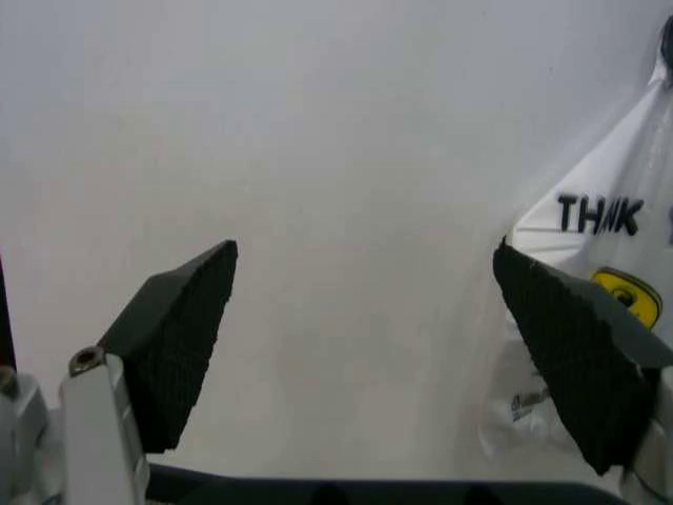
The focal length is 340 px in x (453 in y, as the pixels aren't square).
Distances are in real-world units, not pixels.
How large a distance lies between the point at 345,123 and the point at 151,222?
10.28 inches

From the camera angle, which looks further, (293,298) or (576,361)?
(293,298)

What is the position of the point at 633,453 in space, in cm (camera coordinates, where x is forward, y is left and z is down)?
(7.6, -6.6, 3.3)

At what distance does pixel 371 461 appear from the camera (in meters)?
0.515

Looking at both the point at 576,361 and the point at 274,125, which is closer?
the point at 576,361

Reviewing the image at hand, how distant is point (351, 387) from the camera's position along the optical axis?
1.589ft

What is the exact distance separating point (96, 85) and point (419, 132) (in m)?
0.380

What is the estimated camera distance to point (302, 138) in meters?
0.405

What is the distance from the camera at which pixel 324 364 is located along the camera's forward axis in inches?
18.75

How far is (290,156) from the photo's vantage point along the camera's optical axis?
16.13 inches

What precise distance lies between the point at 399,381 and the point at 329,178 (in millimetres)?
234

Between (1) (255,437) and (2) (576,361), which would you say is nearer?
(2) (576,361)

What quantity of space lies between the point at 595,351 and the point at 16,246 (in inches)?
23.74

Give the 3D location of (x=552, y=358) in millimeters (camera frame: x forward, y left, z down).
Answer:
(98, -62, 22)

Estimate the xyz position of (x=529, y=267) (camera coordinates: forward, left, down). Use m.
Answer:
(0.109, -0.061, 0.003)

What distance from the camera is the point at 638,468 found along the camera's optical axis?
7.4 centimetres

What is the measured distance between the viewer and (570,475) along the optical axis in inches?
20.16

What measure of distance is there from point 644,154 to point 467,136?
7.95 inches

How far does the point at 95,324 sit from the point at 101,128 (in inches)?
7.95

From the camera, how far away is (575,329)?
0.089 meters

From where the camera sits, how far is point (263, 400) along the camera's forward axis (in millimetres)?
491
